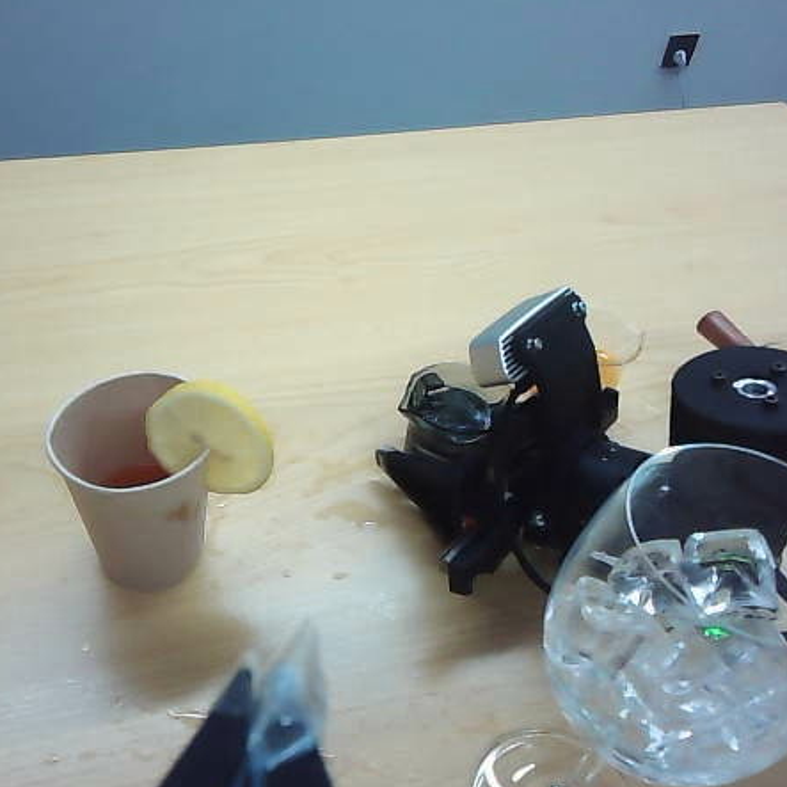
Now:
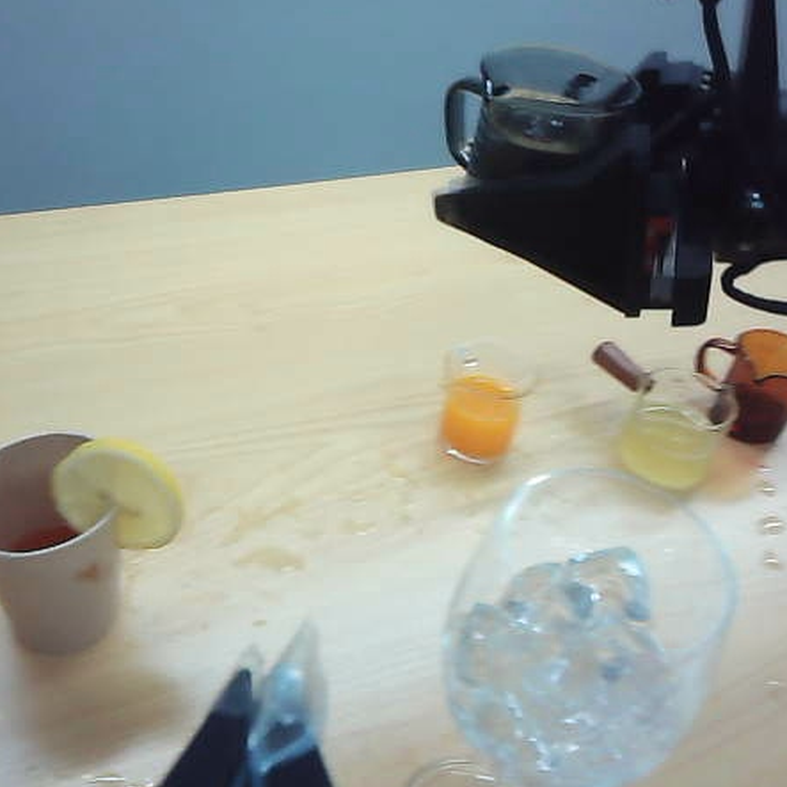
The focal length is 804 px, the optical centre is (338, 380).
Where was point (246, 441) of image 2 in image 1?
[331, 393]
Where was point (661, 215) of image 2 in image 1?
moved
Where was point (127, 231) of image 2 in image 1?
[217, 175]
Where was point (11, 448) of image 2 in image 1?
[107, 385]
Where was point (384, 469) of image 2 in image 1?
hidden
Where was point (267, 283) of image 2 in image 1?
[356, 234]
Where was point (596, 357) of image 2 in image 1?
[700, 327]
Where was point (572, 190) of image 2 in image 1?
moved
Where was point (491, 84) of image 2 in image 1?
moved
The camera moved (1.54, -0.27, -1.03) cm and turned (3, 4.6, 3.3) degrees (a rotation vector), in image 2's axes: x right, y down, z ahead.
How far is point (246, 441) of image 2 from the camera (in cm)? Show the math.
Match in image 1: (331, 393)
Lens distortion: small
Corrected for the turn = (331, 393) rotated by (-3, -4.6, -3.3) degrees = (268, 438)
Disparity in x = 268 - 246 = 22 px
Pixels from centre = 268 - 338 = -70 px
Depth = (focal length * move right - pixels from centre * move ahead) / disparity = (804 * 1.54 - (-70) * (-1.03)) / 22 = (1238.16 - 72.1) / 22 = 1166.06 / 22 = 53.0 cm
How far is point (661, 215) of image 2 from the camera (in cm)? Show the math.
Match in image 1: it moved, so can't triangulate
Depth by eye: about 25.9 cm
